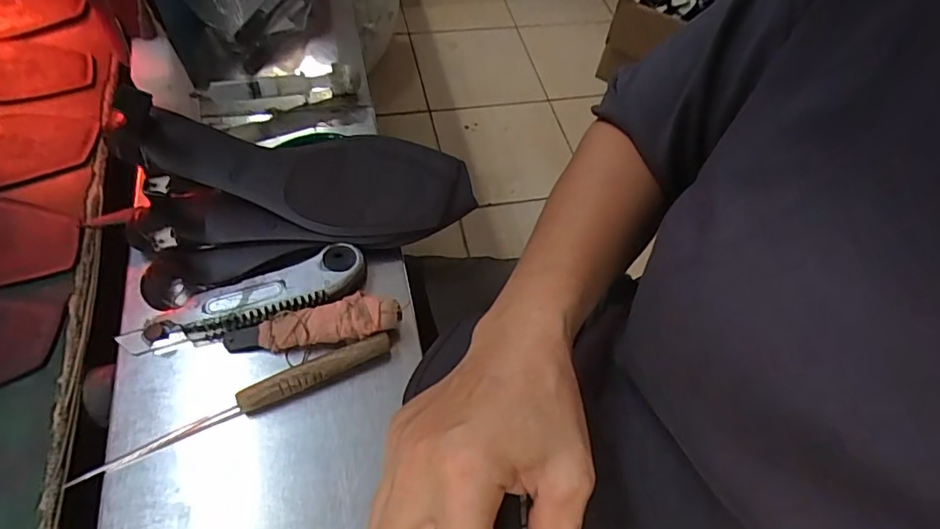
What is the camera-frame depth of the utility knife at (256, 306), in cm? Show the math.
Opposite edges: (125, 350), (366, 261)
Real size parallel to the image plane ~ 17.8 cm
Size in the image = sqrt((366 - 125)**2 + (350 - 261)**2) = 257 px
Focal length ~ 530 px
Distance = focal length * real size / size in the image = 530 * 17.8 / 257 = 36.7 cm
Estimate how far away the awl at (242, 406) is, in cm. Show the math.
Opposite edges: (67, 482), (391, 347)
Real size parallel to the image plane ~ 22.2 cm
Size in the image = sqrt((391 - 67)**2 + (482 - 347)**2) = 351 px
Distance = focal length * real size / size in the image = 530 * 22.2 / 351 = 33.5 cm
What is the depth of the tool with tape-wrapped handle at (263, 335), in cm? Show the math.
Opposite edges: (121, 347), (402, 311)
Real size parallel to the image plane ~ 19.4 cm
Size in the image = sqrt((402 - 121)**2 + (347 - 311)**2) = 283 px
Distance = focal length * real size / size in the image = 530 * 19.4 / 283 = 36.3 cm
